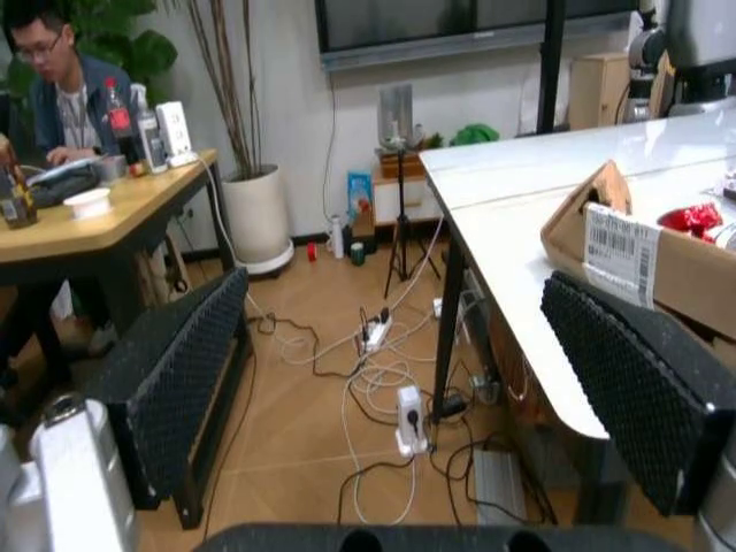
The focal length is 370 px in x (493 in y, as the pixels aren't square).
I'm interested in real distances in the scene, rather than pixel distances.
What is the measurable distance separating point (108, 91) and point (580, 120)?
2676mm

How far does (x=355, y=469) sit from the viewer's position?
4.140 feet

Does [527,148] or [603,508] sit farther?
[527,148]

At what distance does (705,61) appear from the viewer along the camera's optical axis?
1.017m

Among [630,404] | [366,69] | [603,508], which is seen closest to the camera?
[630,404]

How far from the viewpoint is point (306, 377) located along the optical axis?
1.648 metres

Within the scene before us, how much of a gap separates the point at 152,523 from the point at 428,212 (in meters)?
1.880

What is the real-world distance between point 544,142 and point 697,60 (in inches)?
20.97

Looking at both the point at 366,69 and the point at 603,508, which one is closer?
the point at 603,508

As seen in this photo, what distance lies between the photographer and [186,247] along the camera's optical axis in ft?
8.997

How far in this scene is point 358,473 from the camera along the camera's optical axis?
1.250 m

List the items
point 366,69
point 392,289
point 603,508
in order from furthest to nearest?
point 366,69, point 392,289, point 603,508

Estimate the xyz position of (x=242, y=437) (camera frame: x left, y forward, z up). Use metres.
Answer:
(0.482, 1.420, -0.463)

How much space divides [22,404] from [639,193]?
7.266 ft

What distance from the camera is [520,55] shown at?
8.063 feet

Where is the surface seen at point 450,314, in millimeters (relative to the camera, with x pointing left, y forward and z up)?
(-232, 1053, -81)

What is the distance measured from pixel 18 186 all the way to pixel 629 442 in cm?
126.4

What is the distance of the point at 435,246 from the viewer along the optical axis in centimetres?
248.9

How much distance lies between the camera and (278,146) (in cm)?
258.4

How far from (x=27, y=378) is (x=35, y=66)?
1.112 m

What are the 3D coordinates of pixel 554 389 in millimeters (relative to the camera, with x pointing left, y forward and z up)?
(-148, 295, -67)

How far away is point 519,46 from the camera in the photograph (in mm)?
2437

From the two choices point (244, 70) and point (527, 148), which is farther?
point (244, 70)
